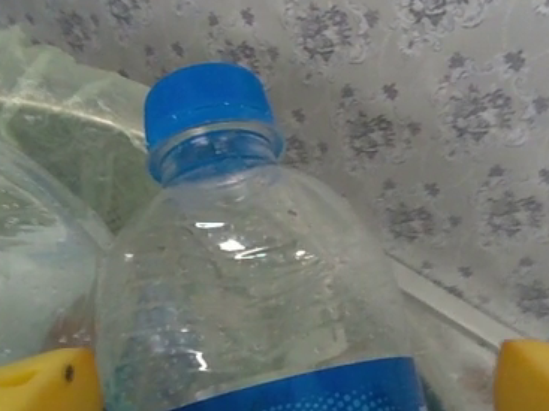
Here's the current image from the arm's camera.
Operator: What is the remaining forward travel for the fingers to reach the cap? Reply in plain English.
Robot: Moving straight along its axis, the tool tip reaches the level of the cap after 2.0 in.
Operator: The cap — how much sideways and how much up or down to line up? Reply in plain English.
Robot: Centering the claw on the cap means moving it 0.7 in to the left and 1.2 in up.
Operator: How far must the arm move sideways so the gripper is aligned with the blue-capped bottle? Reply in plain English.
Robot: The lateral move that lines the hand up with the blue-capped bottle is 0.2 in to the left.
